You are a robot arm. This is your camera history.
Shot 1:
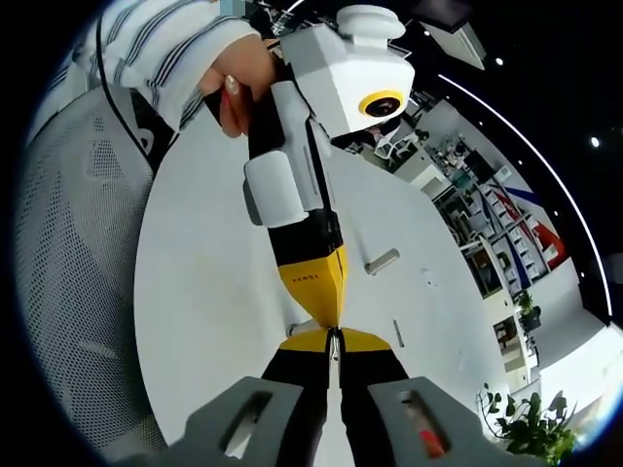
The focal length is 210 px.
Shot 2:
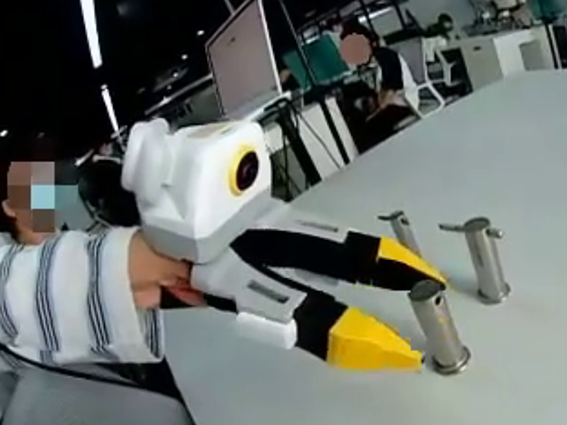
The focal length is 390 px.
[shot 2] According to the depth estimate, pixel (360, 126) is 8 feet from the camera.
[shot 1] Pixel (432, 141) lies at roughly 15 feet from the camera.
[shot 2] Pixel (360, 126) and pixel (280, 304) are 8 feet apart.
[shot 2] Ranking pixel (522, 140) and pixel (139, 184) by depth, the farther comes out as pixel (522, 140).
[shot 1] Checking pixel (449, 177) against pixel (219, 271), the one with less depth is pixel (219, 271).
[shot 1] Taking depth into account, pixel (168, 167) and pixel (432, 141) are 20 feet apart.
